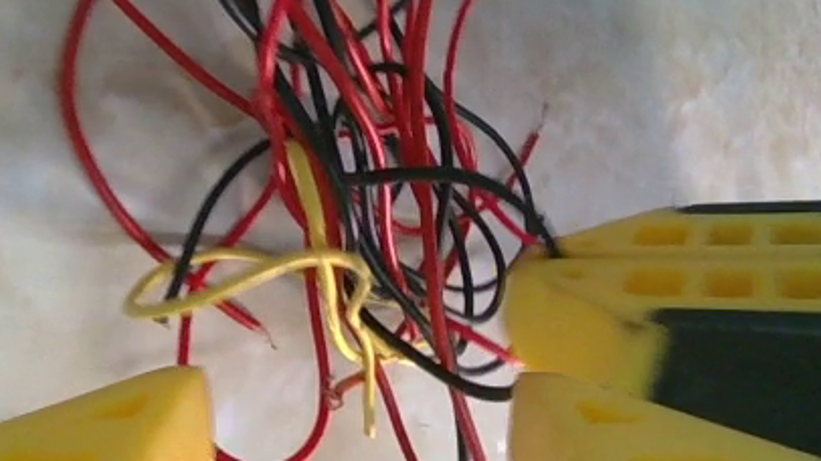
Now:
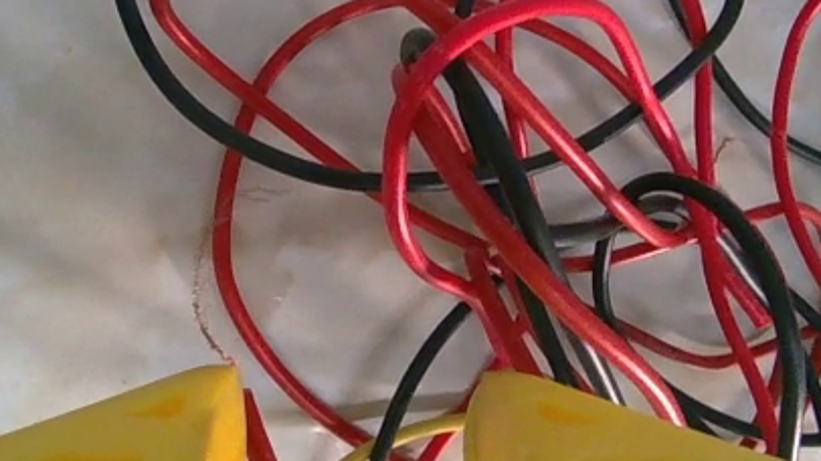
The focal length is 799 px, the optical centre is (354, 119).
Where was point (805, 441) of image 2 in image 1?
[452, 291]
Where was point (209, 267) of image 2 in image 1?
[54, 99]
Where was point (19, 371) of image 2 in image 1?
out of view
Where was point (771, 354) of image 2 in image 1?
[433, 232]
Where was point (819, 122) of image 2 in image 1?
[464, 82]
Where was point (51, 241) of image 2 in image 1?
out of view
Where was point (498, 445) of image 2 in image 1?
on the gripper
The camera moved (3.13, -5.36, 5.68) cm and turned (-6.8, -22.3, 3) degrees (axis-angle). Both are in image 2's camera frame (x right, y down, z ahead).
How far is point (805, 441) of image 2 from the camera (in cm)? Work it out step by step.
In image 1: (452, 291)
Lens distortion: small
Corrected for the turn = (452, 291) rotated by (6.8, 22.3, -3) degrees = (805, 195)
Parallax in y = 195 − 441 = -246 px
Pixels from centre = 195 − 119 = 76 px
Depth = (focal length × move down − pixels from centre × move ahead) / parallax = (799 × (-5.36) − 76 × 5.68) / (-246) = (-4282.64 − 431.68) / (-246) = -4714.32 / (-246) = 19.2 cm
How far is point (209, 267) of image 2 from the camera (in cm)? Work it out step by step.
In image 1: (54, 99)
Lens distortion: small
Corrected for the turn = (54, 99) rotated by (6.8, 22.3, -3) degrees = (374, 14)
Parallax in y = 14 − 267 = -253 px
Pixels from centre = 14 − 119 = -105 px
Depth = (focal length × move down − pixels from centre × move ahead) / parallax = (799 × (-5.36) − (-105) × 5.68) / (-253) = (-4282.64 − (-596.4)) / (-253) = -3686.24 / (-253) = 14.6 cm
